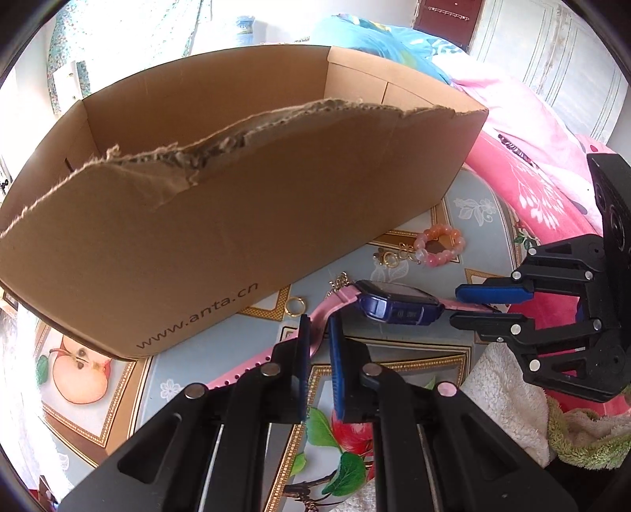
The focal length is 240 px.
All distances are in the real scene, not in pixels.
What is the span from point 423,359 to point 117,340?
0.17 meters

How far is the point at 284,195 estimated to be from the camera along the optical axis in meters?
0.09

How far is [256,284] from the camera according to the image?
0.415 feet

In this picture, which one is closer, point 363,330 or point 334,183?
point 334,183

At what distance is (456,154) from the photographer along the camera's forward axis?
152 millimetres

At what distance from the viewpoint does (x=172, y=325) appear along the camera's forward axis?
0.339 ft

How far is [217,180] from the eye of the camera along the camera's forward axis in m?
0.06

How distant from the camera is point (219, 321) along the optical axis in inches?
5.20

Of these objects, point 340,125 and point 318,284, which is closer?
point 340,125

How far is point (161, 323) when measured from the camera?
0.10m

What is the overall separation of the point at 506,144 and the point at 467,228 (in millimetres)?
389

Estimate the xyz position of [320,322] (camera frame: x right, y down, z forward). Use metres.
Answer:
(0.003, 0.032, 0.133)

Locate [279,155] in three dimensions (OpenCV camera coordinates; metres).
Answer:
(-0.011, -0.033, 0.068)

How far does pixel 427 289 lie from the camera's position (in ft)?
0.54

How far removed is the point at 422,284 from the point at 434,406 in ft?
0.39

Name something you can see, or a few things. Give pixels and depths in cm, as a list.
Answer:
- tabletop [465,354]: 14.0 cm
- cardboard box [236,220]: 8.0 cm
- watch [398,305]: 12.4 cm

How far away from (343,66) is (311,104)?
0.25 metres
